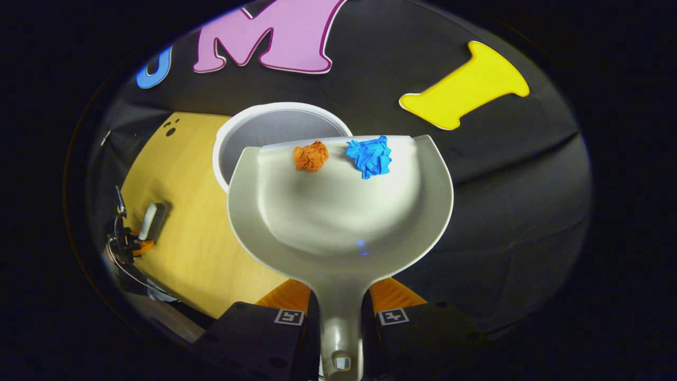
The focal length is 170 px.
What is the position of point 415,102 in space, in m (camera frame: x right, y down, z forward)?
(0.138, -0.189, 0.243)

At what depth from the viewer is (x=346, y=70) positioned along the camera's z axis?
0.685 ft

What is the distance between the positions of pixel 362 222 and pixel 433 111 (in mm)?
273

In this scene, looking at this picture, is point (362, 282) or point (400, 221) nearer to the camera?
point (362, 282)

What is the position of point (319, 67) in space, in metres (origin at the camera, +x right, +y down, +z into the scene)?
(-0.034, -0.240, 0.204)

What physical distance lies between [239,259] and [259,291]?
10.6 cm

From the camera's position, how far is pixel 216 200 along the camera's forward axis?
37.1 centimetres

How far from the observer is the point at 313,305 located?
0.082m

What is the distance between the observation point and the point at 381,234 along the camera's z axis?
156 millimetres

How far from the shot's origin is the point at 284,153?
0.602 feet

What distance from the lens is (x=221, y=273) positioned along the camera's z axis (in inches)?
12.25

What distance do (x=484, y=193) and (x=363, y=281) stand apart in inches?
21.49

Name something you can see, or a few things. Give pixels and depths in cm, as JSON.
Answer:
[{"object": "dustpan handle", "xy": [338, 312], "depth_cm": 8.0}]

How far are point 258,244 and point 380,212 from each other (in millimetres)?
120

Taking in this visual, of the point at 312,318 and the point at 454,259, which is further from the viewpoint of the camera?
the point at 454,259

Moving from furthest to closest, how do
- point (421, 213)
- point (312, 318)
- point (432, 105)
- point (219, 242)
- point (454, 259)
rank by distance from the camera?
point (454, 259)
point (219, 242)
point (432, 105)
point (421, 213)
point (312, 318)

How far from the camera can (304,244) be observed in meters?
0.154

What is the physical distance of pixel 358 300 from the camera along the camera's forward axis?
89 millimetres
